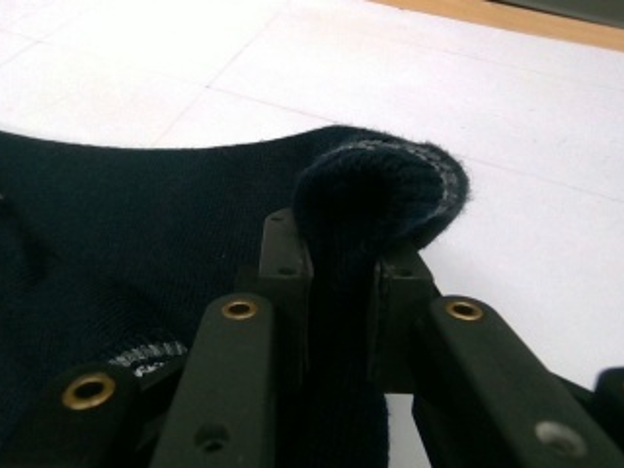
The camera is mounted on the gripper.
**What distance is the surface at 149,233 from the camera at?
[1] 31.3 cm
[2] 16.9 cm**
2

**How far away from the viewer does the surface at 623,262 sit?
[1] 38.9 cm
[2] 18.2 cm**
2

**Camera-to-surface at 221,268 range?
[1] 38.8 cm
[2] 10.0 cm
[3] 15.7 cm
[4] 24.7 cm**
3

